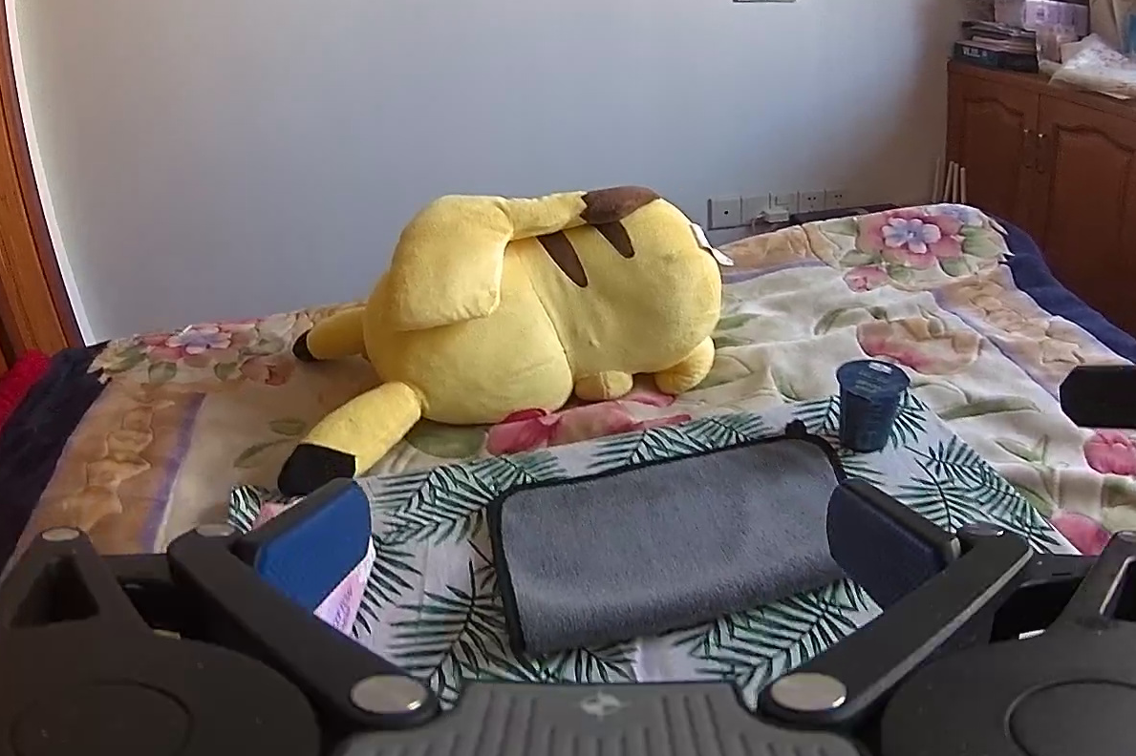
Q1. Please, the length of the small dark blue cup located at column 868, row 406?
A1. 8.3 centimeters

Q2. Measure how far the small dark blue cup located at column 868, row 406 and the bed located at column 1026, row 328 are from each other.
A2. 40.5 centimeters

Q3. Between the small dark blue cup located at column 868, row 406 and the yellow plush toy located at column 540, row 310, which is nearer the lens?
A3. the small dark blue cup

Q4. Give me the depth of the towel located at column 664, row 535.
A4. 52.0 centimeters

